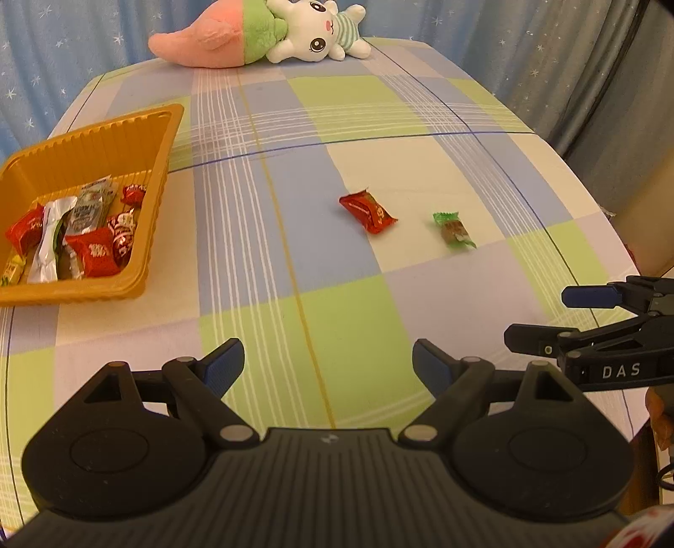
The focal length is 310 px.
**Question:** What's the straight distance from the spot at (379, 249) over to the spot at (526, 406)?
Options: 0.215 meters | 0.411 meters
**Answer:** 0.215 meters

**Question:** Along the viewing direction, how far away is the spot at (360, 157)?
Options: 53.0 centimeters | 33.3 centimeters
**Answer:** 33.3 centimeters

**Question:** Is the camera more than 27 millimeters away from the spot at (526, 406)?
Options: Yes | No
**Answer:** Yes

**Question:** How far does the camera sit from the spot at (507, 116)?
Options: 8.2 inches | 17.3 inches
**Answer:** 17.3 inches

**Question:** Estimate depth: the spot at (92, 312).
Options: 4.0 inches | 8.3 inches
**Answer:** 8.3 inches

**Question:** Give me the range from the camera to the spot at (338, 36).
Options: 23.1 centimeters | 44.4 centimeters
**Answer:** 44.4 centimeters

